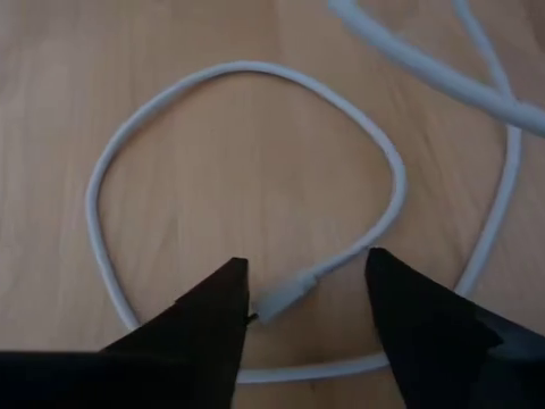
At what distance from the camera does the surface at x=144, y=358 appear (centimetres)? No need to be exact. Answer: Roughly 4 centimeters from the viewpoint.
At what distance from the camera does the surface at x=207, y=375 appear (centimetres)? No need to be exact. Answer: Roughly 6 centimeters from the viewpoint.
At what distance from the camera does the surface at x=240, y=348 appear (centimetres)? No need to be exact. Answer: Roughly 9 centimeters from the viewpoint.
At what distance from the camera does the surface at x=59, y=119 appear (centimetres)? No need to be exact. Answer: Roughly 13 centimeters from the viewpoint.
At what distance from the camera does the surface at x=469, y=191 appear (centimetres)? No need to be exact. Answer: Roughly 10 centimeters from the viewpoint.
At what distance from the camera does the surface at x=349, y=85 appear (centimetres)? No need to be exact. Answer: Roughly 11 centimeters from the viewpoint.
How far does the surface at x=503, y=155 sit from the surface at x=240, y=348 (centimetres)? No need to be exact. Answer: About 9 centimeters.
